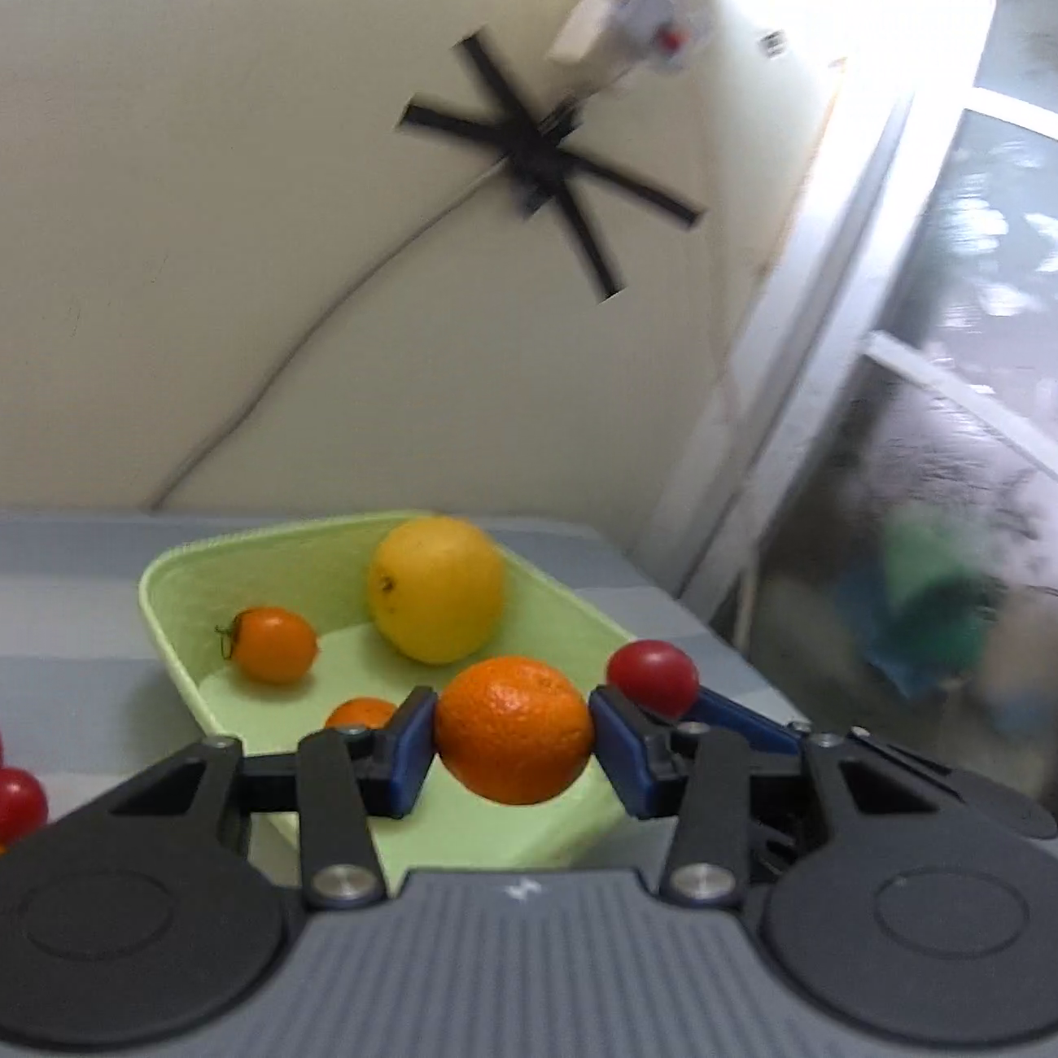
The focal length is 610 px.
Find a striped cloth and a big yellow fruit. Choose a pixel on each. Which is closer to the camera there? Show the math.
Striped cloth: pixel (3, 587), depth ≈ 20.7 cm
Big yellow fruit: pixel (437, 589), depth ≈ 24.4 cm
Depths: 20.7 < 24.4
Closer to the camera: striped cloth
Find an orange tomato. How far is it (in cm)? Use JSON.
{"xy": [272, 644], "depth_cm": 21.6}
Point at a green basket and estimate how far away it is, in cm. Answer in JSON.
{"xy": [181, 570], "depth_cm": 19.8}
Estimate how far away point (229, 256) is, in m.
0.256
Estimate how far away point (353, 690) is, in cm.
24.8
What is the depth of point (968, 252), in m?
0.344
